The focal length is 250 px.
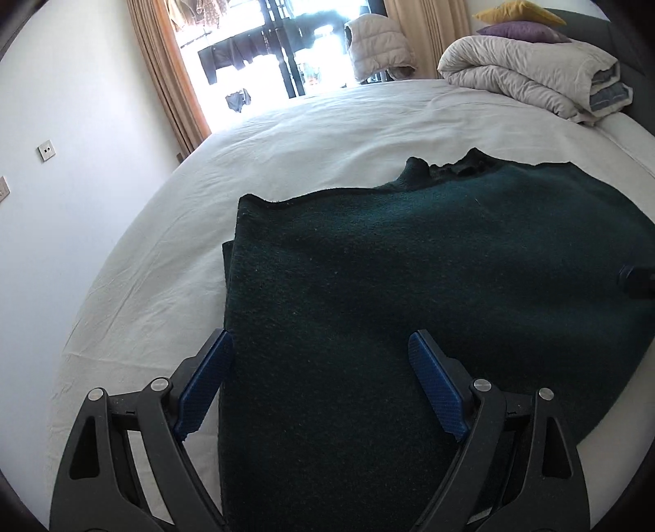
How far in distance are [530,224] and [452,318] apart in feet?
0.417

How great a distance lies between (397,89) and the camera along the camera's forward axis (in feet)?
2.875

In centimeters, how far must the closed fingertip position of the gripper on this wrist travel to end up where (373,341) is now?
2.9

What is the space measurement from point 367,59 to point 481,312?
81.85 inches

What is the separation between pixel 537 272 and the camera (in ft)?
0.418

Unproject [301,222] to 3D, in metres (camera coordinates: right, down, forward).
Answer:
(-0.018, -0.039, 0.219)

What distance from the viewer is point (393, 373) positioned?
118 millimetres

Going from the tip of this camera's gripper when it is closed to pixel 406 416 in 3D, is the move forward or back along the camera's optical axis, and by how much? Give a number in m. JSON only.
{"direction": "back", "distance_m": 0.030}

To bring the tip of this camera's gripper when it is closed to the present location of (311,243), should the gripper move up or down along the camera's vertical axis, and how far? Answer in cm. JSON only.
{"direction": "up", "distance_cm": 5.4}

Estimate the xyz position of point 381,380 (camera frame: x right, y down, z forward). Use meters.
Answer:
(0.030, 0.056, 0.117)

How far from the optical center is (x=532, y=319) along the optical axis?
4.36 inches

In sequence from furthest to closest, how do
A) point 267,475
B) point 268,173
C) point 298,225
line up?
point 268,173, point 298,225, point 267,475

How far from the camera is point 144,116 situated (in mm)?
1356

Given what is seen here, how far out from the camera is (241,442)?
10.3 centimetres

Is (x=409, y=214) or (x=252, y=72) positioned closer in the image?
(x=409, y=214)

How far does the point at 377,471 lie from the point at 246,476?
0.064 meters

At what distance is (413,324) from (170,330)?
19.8cm

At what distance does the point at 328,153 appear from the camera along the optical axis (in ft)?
1.317

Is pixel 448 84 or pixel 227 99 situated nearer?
pixel 448 84

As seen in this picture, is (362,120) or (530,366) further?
(362,120)

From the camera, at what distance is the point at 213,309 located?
203 millimetres

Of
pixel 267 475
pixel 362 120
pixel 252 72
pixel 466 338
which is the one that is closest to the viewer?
pixel 267 475

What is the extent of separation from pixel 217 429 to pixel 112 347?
0.171 meters

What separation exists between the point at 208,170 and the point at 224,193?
7.38 inches

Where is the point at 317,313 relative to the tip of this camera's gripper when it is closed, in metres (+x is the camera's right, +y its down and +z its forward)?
(-0.002, -0.007, 0.022)

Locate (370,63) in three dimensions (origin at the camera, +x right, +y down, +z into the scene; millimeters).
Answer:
(369, -1552, 1450)

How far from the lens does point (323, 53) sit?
199.6cm
